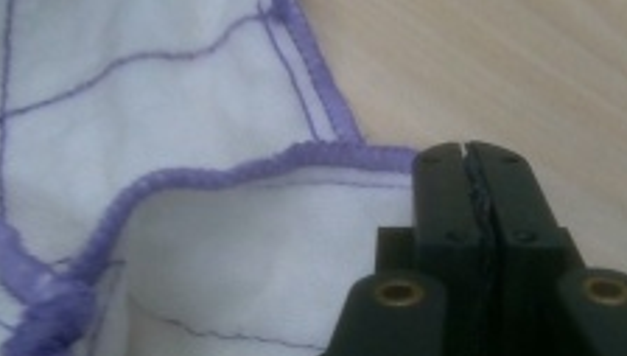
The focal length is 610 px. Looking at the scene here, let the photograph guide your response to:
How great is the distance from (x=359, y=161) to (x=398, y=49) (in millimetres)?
37

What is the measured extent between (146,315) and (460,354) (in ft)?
0.26

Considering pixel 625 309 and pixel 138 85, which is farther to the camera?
pixel 138 85

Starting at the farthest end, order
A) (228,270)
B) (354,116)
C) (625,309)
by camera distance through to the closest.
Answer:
(354,116) → (228,270) → (625,309)

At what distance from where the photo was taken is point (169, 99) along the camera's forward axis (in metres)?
0.17

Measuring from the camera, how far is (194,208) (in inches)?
5.75

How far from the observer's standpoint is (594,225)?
136 millimetres

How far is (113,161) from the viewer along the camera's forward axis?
16.3 centimetres

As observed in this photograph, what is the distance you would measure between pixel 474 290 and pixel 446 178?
22mm

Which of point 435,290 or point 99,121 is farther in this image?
point 99,121

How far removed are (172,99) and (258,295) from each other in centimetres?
6.7

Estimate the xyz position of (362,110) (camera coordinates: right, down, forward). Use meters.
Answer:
(0.013, -0.018, 0.158)

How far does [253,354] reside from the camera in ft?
0.40

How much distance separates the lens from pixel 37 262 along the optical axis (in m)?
0.14

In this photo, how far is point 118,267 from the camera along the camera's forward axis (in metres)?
0.14

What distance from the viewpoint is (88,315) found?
135 millimetres

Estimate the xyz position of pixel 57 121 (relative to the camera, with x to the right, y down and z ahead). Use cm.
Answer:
(-6.6, -1.5, 17.2)

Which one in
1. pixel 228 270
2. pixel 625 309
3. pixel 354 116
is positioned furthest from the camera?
pixel 354 116

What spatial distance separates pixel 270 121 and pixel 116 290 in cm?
5.4

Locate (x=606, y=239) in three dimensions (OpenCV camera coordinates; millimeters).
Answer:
(68, 15, 134)

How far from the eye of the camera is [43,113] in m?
0.17

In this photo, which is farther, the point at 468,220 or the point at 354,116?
the point at 354,116

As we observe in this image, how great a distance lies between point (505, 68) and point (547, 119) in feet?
0.06
